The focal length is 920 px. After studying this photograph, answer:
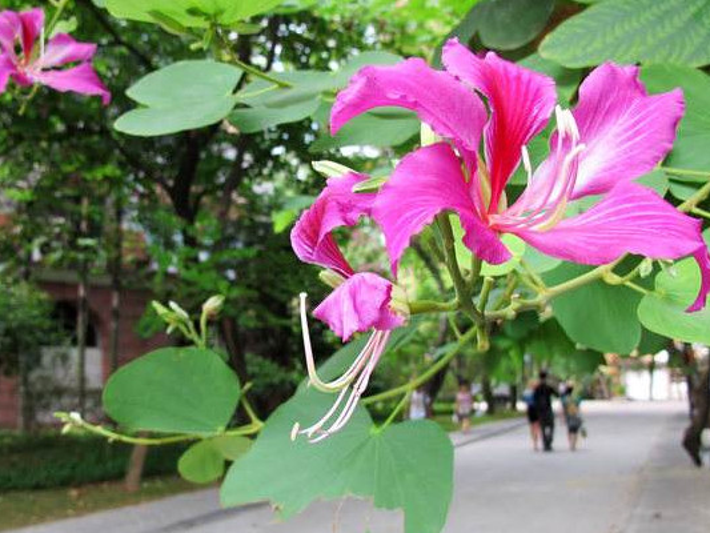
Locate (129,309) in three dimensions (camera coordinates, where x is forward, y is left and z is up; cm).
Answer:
(2421, 592, -114)

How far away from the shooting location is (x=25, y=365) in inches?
685

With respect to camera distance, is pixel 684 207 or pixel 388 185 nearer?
pixel 388 185

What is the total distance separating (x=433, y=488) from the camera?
0.86m

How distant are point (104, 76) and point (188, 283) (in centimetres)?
264

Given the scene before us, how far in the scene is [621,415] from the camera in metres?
36.9

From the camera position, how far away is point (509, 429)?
27666mm

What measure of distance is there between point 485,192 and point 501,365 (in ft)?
5.55

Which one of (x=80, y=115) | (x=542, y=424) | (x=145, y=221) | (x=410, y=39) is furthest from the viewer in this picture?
(x=542, y=424)

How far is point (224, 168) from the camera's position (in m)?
11.1

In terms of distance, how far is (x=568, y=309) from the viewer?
1.11m

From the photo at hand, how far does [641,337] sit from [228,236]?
1014 cm

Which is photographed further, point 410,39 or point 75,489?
point 75,489

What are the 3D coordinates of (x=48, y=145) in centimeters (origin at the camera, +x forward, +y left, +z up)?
(1082, 361, 142)

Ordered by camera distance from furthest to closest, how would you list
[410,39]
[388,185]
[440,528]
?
1. [410,39]
2. [440,528]
3. [388,185]

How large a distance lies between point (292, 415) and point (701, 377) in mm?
15324

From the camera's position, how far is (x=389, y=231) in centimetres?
50

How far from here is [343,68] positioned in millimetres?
1343

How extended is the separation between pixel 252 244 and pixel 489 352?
907cm

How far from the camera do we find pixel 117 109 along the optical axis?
32.6 feet

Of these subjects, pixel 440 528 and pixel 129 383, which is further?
pixel 129 383

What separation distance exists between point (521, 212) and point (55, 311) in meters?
23.4

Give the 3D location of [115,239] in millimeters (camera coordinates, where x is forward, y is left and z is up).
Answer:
(13828, 3603, 410)
